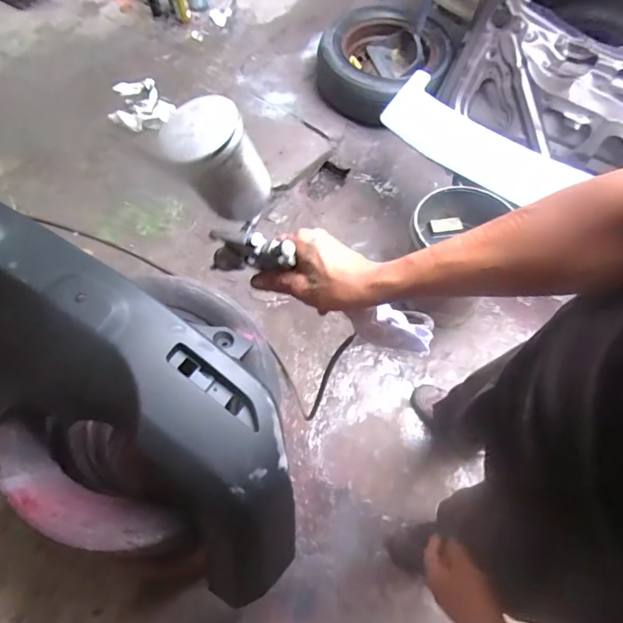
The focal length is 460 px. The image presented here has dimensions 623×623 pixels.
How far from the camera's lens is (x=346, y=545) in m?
1.19

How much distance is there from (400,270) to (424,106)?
1248 mm

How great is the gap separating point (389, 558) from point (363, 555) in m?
0.07

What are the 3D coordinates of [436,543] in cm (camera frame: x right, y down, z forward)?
(16.5, 30.8, 60.8)

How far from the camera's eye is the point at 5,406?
89.1 cm

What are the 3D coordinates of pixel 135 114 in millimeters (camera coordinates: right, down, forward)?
(-716, -801, 1866)

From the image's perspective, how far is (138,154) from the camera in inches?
73.33

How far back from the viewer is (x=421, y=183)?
1786 millimetres

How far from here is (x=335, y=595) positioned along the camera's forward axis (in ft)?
3.72

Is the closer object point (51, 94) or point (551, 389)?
point (551, 389)

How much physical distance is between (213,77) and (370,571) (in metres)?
2.00

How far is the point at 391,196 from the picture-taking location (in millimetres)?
1799

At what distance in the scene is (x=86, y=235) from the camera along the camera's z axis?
1738 mm

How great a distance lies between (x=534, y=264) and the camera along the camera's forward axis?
0.38 m

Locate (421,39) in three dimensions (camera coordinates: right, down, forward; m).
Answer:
(0.463, -1.148, 1.937)

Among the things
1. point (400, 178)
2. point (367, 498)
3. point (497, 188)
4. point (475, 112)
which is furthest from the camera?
point (400, 178)

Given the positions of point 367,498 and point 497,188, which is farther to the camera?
point 497,188

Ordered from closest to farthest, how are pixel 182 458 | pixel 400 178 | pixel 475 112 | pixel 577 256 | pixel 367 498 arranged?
1. pixel 577 256
2. pixel 182 458
3. pixel 367 498
4. pixel 475 112
5. pixel 400 178

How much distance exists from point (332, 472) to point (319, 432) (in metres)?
0.12

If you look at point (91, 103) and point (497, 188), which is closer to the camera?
point (497, 188)

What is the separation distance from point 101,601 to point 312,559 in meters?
0.52

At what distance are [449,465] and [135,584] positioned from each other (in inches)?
34.22

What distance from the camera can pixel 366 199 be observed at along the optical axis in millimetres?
1824
